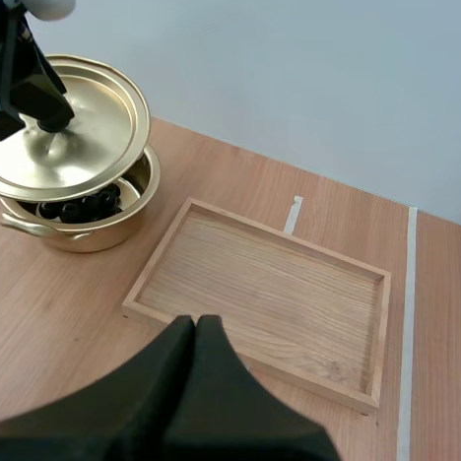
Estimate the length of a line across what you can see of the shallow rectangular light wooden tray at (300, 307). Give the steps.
Actual span ≈ 25.8 cm
Edge pixels: (154, 251), (384, 346)
Span in pixels = √((384 - 154)² + (346 - 251)²) = 249 px
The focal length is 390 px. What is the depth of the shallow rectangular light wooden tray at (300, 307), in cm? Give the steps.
Distance = focal length × actual span / span in pixels = 390 × 25.8 / 249 = 40.4 cm
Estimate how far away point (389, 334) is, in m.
0.42
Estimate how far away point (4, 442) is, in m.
0.04
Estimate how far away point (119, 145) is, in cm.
35.5
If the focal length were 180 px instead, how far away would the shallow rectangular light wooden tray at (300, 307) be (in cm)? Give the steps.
Distance = focal length × actual span / span in pixels = 180 × 25.8 / 249 = 18.7 cm
